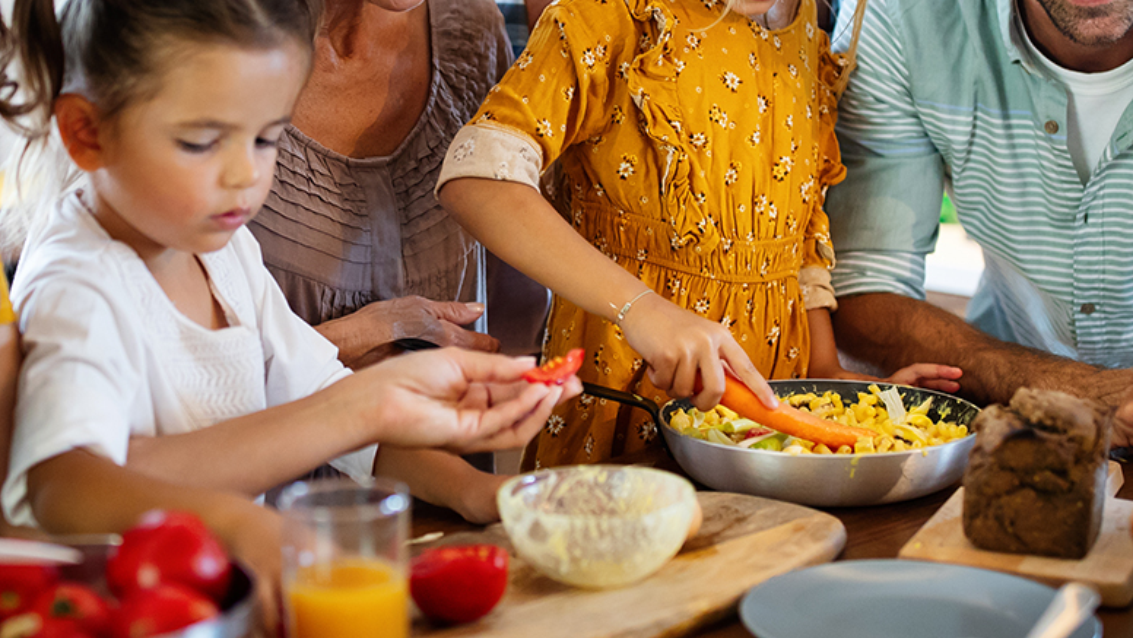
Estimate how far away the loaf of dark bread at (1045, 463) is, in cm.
130.8
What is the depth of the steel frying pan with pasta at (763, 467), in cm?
144.1
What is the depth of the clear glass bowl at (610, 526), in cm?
122.1
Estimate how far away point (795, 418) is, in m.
1.52
